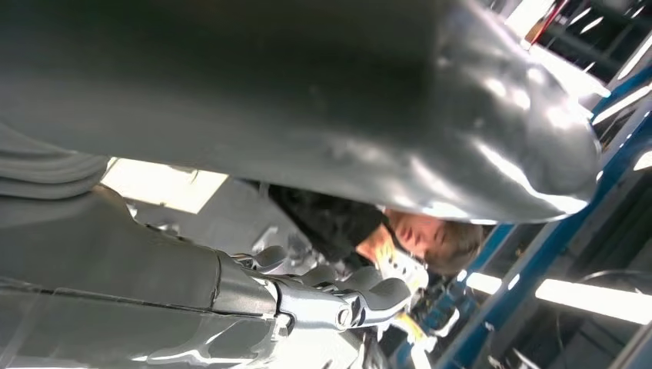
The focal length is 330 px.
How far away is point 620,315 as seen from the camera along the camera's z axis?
214.6cm

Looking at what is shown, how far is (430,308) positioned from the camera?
2043 millimetres
